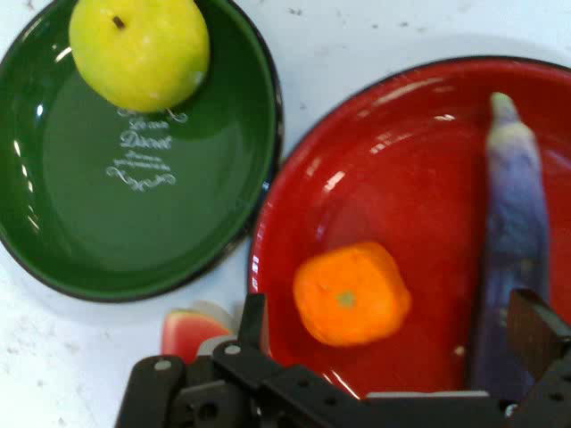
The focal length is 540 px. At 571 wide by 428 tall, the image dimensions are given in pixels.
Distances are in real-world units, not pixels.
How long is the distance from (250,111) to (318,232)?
90 millimetres

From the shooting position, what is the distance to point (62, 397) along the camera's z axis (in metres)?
0.382

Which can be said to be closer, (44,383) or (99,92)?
(99,92)

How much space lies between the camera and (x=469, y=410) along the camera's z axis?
4.04 inches

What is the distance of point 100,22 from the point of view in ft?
1.051

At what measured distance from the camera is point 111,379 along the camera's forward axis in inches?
14.70

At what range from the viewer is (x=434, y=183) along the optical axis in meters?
0.327

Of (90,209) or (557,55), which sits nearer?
(557,55)

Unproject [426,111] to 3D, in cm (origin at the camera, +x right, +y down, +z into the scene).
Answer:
(8.1, -6.0, 31.5)

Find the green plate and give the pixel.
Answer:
[53,224]

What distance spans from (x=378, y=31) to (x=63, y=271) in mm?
265

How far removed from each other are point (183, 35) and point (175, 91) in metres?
0.034

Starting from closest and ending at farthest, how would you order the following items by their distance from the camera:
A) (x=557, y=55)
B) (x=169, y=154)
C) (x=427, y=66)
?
1. (x=427, y=66)
2. (x=557, y=55)
3. (x=169, y=154)

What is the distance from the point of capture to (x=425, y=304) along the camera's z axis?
1.060ft

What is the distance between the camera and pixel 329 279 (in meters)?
0.292

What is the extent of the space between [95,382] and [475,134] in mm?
299

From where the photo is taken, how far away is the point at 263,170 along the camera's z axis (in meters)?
0.323

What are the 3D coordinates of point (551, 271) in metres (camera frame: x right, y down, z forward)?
(0.149, 0.033, 0.305)

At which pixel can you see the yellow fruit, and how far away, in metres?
(138,49), 0.317 metres
